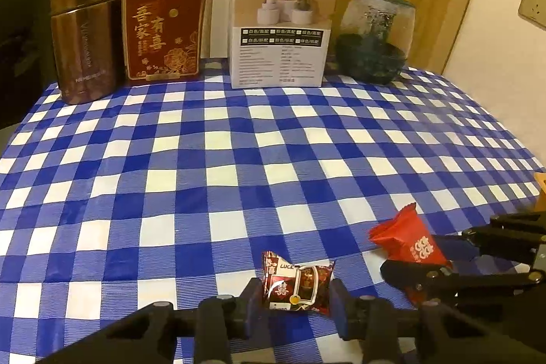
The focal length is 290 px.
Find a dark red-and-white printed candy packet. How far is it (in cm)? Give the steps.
Pixel: (297, 285)
Edges: (291, 311), (298, 264)
Size in the image = sqrt((298 - 291)^2 + (311 - 264)^2) = 48 px
Actual size: about 2.6 cm
Depth = focal length * actual size / size in the image = 290 * 2.6 / 48 = 15.7 cm
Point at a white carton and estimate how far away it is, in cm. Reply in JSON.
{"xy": [282, 33], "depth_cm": 31.8}
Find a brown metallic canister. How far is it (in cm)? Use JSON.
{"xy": [87, 48], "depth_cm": 25.0}
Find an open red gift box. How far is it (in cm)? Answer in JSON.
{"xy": [164, 29], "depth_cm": 28.9}
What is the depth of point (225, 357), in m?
0.065
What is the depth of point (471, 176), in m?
0.314
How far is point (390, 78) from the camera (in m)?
0.438
